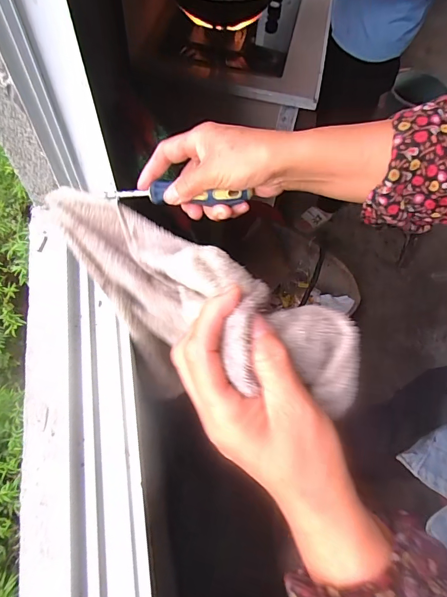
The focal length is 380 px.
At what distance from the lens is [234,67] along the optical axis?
1172 mm

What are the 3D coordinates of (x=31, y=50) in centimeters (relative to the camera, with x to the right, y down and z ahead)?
(-19.1, -24.6, 38.5)

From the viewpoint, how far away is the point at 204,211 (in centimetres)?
37.9

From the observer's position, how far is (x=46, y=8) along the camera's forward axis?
1.170ft

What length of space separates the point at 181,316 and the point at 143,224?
13.5 cm

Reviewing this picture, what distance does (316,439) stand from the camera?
0.665ft

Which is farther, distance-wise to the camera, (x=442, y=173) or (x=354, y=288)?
(x=354, y=288)

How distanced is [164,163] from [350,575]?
345 mm

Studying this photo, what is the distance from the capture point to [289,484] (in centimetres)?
20.0

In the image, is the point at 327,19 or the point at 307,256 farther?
the point at 307,256

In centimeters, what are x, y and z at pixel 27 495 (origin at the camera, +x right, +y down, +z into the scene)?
(-21.0, 21.1, 40.0)

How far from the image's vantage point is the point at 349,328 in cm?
25.3

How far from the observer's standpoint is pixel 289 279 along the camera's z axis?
152.8 centimetres

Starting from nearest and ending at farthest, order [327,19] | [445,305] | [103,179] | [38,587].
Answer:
[38,587], [103,179], [327,19], [445,305]

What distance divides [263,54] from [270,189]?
3.489 feet

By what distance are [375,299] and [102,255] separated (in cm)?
155.3

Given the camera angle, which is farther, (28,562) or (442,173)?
(28,562)

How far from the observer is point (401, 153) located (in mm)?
295

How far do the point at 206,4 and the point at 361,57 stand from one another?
49.0 cm

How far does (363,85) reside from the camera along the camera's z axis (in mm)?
1232

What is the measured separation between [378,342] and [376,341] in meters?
0.010

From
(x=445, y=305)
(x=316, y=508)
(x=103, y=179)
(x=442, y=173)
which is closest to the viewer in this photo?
(x=316, y=508)

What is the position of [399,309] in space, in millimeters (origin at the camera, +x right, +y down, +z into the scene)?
(772, 49, 1678)
